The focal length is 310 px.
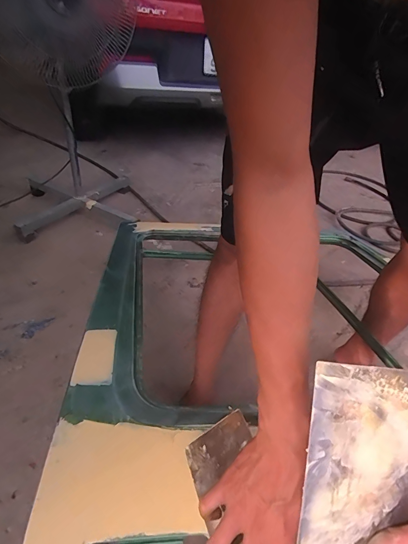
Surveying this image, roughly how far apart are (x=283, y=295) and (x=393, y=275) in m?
0.469

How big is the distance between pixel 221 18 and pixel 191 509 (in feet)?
1.624

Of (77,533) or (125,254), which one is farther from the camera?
(125,254)

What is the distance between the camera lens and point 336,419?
0.252 metres

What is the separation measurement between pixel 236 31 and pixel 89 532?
1.664 feet

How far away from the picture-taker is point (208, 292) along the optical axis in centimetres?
62.5

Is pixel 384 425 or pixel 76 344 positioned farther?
pixel 76 344

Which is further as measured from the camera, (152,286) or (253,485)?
(152,286)

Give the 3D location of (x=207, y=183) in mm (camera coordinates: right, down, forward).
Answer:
(17, -508, 1781)

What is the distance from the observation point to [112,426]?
17.70 inches

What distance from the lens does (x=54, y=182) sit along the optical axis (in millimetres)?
1360

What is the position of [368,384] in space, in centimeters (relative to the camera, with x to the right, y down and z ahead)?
(13.6, 9.4, 26.0)

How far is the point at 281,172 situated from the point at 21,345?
2.879 ft

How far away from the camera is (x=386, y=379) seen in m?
0.264

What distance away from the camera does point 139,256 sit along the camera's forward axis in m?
0.905

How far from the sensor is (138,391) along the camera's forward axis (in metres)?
0.517

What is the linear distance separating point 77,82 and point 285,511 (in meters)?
1.326

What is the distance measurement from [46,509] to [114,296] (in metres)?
0.420

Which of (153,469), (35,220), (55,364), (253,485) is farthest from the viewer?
(35,220)

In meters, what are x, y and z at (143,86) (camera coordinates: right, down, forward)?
(-0.324, -0.990, 1.645)

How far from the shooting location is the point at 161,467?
41.5 centimetres

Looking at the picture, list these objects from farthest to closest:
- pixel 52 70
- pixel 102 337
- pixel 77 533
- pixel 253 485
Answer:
pixel 52 70
pixel 102 337
pixel 77 533
pixel 253 485

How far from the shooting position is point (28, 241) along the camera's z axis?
1.282 metres
